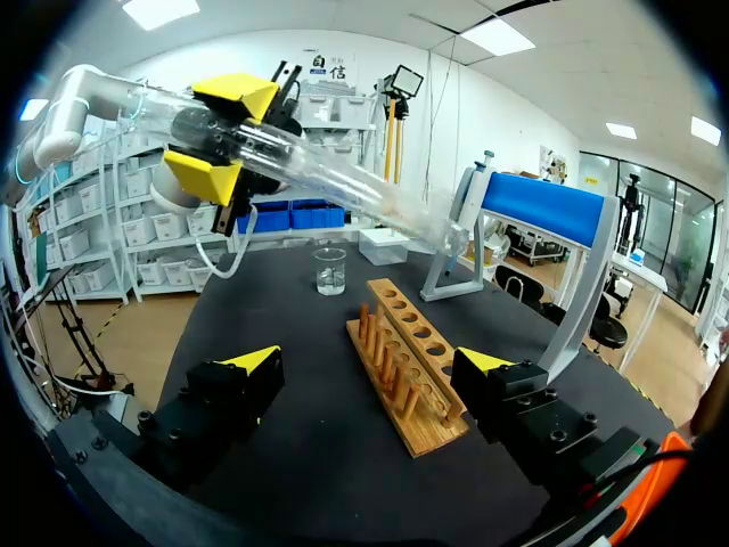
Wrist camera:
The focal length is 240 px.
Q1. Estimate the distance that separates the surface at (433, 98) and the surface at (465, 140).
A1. ~0.69 meters.

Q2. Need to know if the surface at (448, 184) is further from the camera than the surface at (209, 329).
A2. Yes.

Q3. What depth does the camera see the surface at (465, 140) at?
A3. ~2.58 meters.

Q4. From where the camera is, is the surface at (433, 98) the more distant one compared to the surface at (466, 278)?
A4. Yes.

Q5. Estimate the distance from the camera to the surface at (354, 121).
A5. ~1.64 meters.

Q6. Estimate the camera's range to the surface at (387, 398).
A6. ~0.25 meters.

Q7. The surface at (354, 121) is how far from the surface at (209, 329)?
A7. ~1.80 meters.

